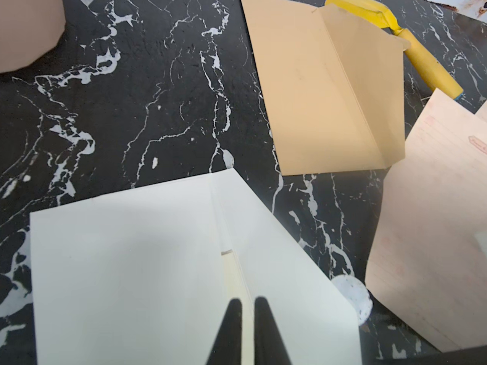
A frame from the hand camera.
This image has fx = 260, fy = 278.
Prompt: From the camera's view, if a tape measure were pulled out from the gripper to reach the white envelope, which way would it extend, left or right?
Options: right | left
Response: left

Prompt: Which way should the camera pan to push the white envelope out of the frame as quickly as possible: right or left?
Options: right | left
Response: right

Prompt: If I flick the paper at (328, 60) sideways toward whichever left-or-right border of the image is closest, does it go left or right?
Options: left | right
Response: right

